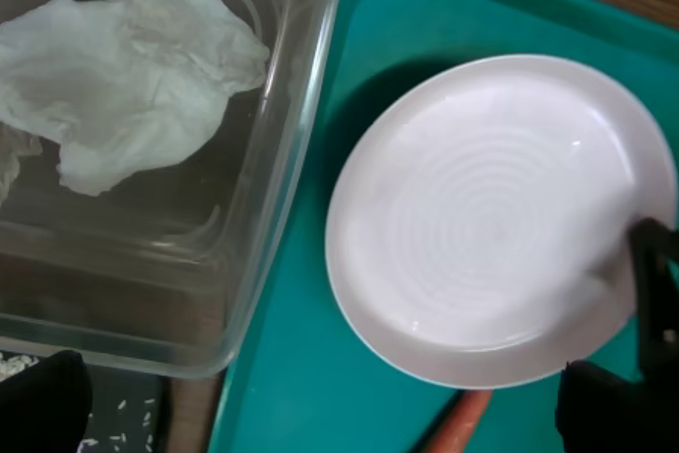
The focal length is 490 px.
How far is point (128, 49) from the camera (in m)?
0.23
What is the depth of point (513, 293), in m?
0.30
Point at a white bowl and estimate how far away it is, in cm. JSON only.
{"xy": [508, 170], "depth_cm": 28.2}
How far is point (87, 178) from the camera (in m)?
0.23
